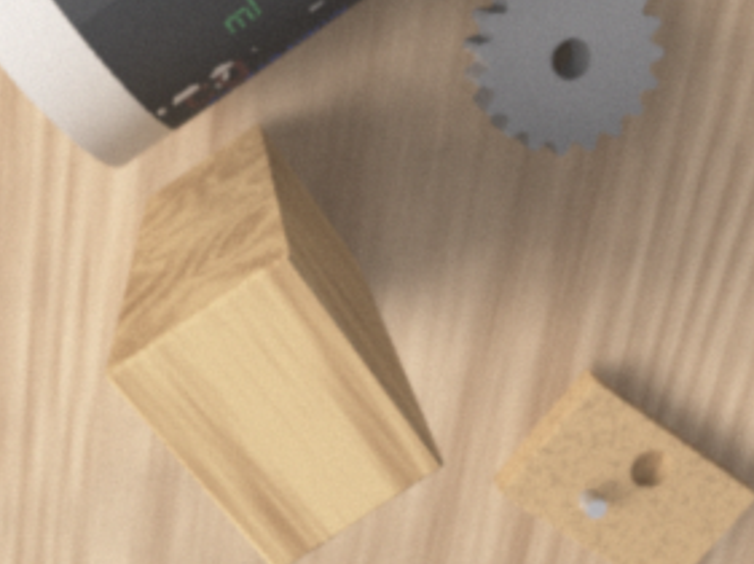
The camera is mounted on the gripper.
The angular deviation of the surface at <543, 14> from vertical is 90 deg.
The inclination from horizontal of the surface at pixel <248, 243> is 90 deg.
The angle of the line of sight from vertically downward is 22 deg.
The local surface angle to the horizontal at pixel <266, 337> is 0 deg.
